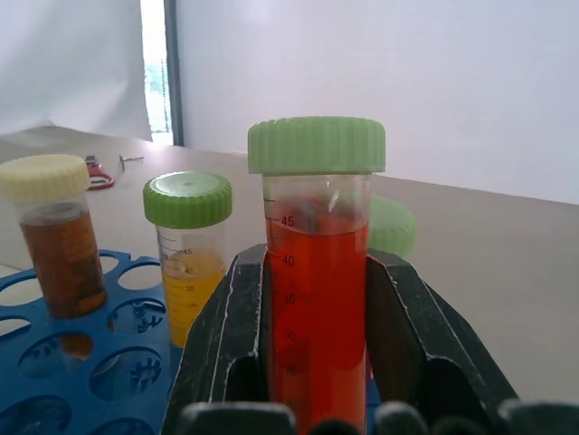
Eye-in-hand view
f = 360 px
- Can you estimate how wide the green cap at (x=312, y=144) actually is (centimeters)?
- 1 cm
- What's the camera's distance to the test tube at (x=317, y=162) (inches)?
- 3 in
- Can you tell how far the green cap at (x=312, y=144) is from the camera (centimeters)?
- 7 cm
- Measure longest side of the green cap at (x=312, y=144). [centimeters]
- 3 cm
